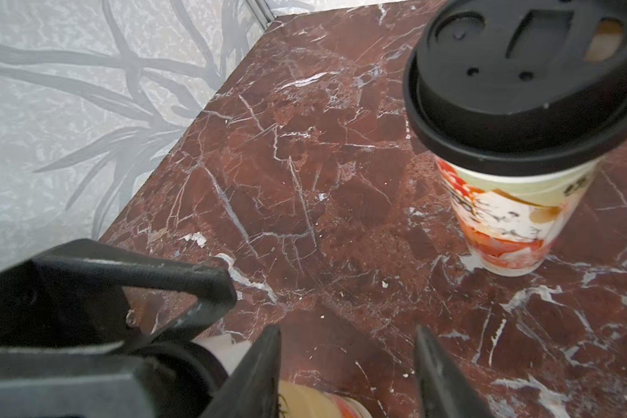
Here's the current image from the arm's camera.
- Could you tell me the side and height adjustment to line the gripper up with the black lid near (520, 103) in cm?
- right 5.4 cm, then up 6.5 cm
- How much approach distance remains between the fingertips and the black lid in cm?
- 2.8 cm
